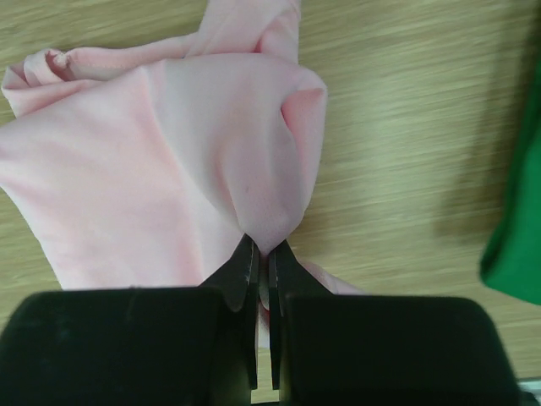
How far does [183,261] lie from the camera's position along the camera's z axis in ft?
0.752

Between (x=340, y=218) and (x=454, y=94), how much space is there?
0.112 meters

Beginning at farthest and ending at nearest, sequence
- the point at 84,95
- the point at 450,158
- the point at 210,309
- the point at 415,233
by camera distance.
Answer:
1. the point at 415,233
2. the point at 450,158
3. the point at 84,95
4. the point at 210,309

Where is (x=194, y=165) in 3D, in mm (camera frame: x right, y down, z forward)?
(-42, -20, 181)

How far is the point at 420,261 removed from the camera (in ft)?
0.840

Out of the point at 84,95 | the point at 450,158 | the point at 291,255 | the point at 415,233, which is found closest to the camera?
the point at 291,255

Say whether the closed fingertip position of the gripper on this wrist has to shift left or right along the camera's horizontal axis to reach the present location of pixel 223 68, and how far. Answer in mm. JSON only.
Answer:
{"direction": "left", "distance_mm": 23}

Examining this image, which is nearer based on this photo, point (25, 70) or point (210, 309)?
point (210, 309)

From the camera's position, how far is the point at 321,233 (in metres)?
0.252

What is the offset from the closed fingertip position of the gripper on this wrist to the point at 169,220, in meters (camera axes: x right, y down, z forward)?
(-0.066, -0.006, 0.073)

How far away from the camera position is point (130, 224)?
0.227m

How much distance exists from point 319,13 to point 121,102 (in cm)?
13.1

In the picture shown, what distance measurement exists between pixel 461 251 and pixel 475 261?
0.015 meters

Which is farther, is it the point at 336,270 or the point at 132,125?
the point at 336,270

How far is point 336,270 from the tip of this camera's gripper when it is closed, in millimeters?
130

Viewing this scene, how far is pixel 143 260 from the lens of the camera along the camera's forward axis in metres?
0.236

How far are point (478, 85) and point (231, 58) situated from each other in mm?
158

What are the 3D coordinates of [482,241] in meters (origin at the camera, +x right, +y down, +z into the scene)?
(0.159, 0.029, 0.247)

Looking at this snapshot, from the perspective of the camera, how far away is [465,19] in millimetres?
198

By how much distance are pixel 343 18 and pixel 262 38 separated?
5.4 centimetres

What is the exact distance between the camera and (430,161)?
229 mm

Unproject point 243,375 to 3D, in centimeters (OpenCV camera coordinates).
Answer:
(-0.7, 4.3, 8.1)

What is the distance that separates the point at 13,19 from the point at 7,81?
39 mm

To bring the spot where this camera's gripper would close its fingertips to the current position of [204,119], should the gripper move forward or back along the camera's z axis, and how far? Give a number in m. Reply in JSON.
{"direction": "forward", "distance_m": 0.028}

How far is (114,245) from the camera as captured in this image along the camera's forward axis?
0.233 meters

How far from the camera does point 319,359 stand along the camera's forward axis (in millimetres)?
36
